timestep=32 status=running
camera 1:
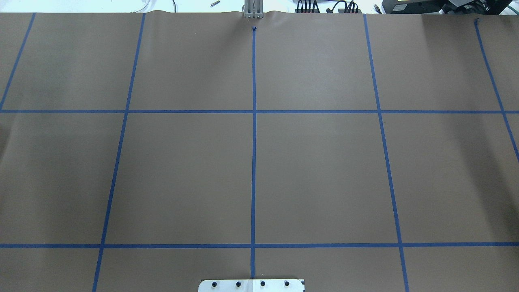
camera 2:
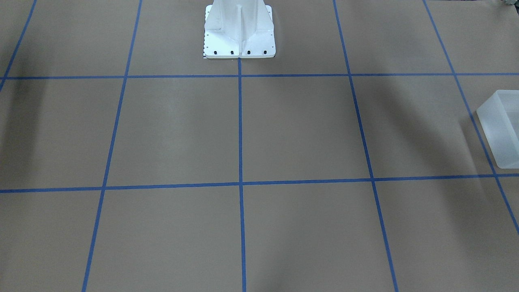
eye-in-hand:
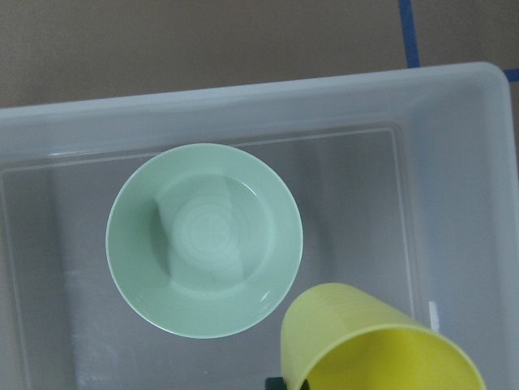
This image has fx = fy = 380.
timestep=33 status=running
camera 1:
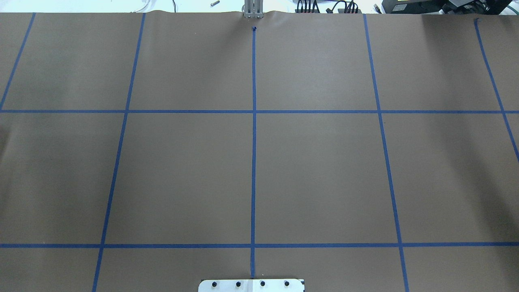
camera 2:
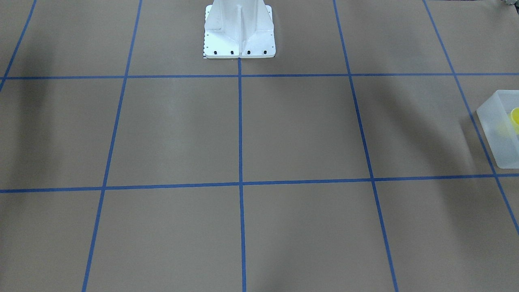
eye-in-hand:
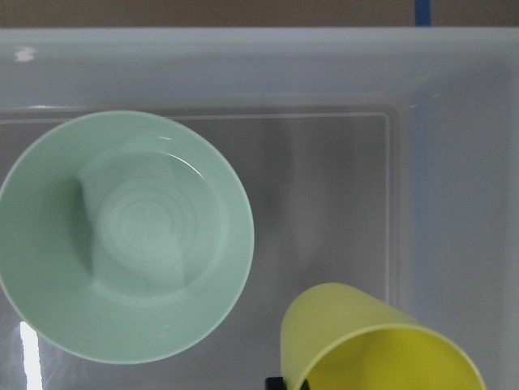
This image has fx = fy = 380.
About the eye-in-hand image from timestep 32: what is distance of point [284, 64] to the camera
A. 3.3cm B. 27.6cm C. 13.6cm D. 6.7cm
B. 27.6cm
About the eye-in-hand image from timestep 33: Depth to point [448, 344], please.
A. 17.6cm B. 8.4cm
A. 17.6cm
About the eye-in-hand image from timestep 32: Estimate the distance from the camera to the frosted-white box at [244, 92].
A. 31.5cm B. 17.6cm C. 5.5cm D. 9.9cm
B. 17.6cm
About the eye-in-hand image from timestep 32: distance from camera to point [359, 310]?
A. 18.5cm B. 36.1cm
A. 18.5cm
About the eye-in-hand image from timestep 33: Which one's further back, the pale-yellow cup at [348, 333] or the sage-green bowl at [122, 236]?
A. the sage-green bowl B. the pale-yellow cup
A. the sage-green bowl
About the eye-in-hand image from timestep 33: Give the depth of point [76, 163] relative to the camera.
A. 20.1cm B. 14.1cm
A. 20.1cm
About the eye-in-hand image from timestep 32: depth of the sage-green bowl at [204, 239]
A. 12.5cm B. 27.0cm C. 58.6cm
B. 27.0cm
